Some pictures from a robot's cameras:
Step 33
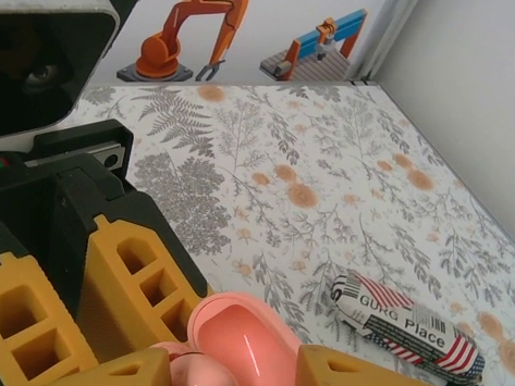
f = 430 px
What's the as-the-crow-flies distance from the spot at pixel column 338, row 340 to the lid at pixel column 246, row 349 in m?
0.347 metres

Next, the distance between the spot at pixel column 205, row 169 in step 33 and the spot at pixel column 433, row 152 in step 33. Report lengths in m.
0.384 metres

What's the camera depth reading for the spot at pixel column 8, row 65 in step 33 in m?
Roughly 0.077 metres from the viewpoint.

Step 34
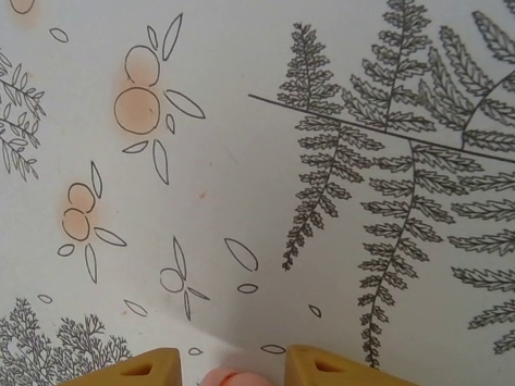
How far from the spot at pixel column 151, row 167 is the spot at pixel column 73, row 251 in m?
The distance is about 0.037 metres.

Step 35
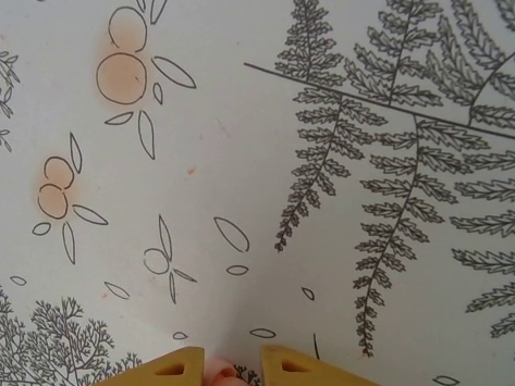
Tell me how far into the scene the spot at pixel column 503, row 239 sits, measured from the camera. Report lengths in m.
I'd say 0.076 metres.

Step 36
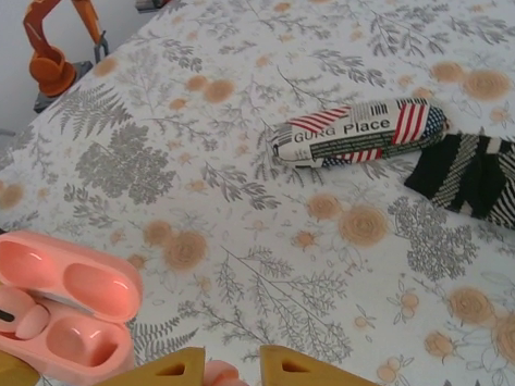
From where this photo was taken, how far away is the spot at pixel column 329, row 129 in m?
Approximately 0.419 metres.

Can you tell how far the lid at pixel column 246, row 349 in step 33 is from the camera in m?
It's roughly 0.104 metres from the lens.

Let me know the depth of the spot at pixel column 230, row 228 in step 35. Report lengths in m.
It's 0.092 metres away.

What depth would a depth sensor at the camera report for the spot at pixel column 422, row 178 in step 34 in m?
That's 0.081 metres.

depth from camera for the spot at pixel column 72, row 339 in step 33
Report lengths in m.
It's 0.097 metres away.

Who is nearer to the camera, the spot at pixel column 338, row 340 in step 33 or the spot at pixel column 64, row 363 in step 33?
The spot at pixel column 64, row 363 in step 33, by the look of it.

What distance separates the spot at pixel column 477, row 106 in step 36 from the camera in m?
The spot at pixel column 477, row 106 in step 36 sits about 0.431 metres away.

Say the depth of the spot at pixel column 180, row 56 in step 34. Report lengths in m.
Roughly 0.093 metres.

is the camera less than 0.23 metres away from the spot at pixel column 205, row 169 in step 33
No.

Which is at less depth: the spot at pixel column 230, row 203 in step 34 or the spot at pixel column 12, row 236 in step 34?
The spot at pixel column 230, row 203 in step 34 sits closer.

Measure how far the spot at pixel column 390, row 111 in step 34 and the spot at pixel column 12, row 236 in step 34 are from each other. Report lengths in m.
About 0.109 metres apart.

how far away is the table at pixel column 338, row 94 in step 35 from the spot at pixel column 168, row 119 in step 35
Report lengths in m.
It comes to 0.035 metres.

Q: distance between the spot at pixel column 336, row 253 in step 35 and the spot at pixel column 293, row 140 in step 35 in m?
Estimated: 0.024 metres.

